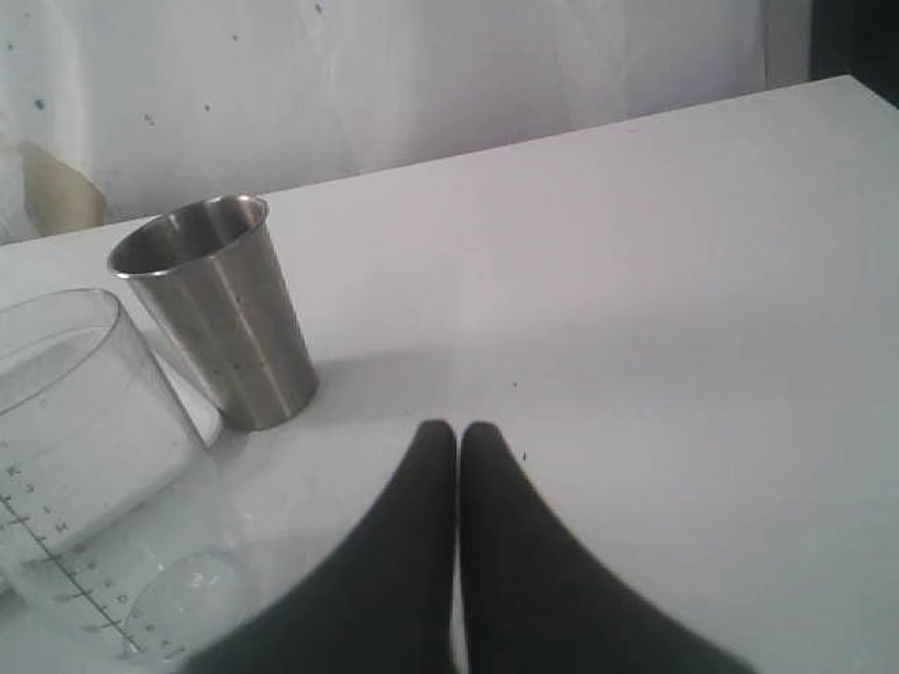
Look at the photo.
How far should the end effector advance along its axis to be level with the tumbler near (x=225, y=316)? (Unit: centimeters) 27.9
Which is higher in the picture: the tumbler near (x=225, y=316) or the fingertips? the tumbler near (x=225, y=316)
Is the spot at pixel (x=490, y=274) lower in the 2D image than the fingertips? no
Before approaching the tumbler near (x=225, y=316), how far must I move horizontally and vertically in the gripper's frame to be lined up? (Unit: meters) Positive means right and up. [-0.128, -0.073]
